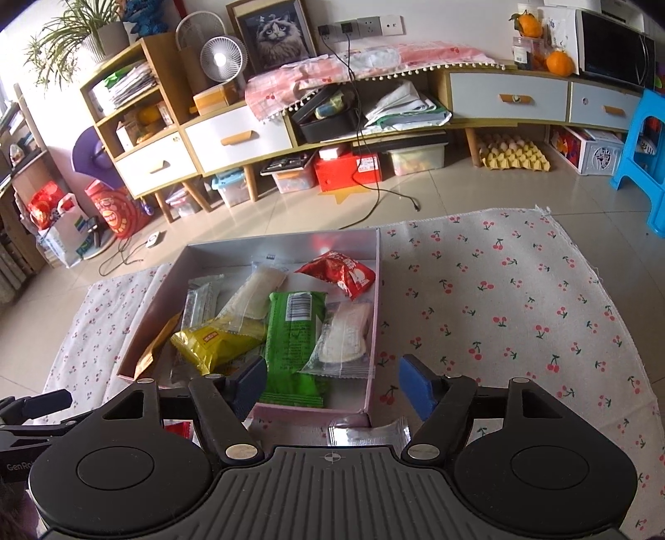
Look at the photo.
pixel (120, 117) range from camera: 36 inches.
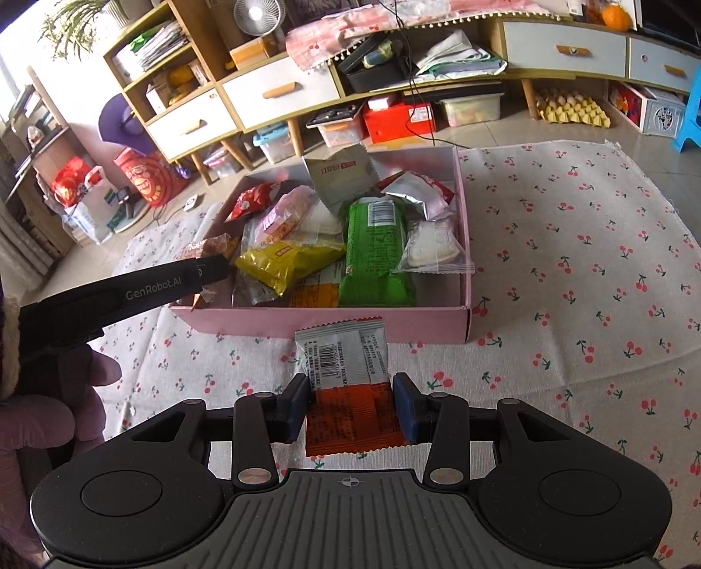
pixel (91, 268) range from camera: 53 inches.
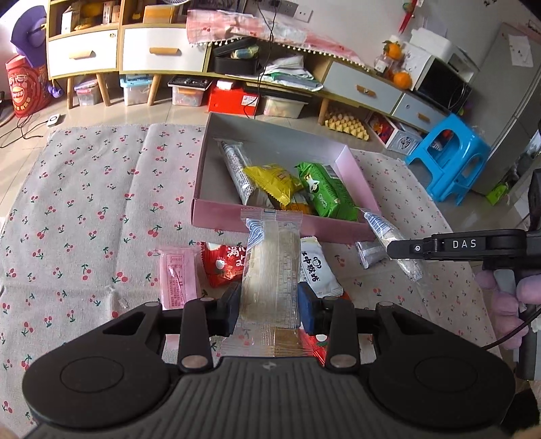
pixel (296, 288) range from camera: 6 inches.
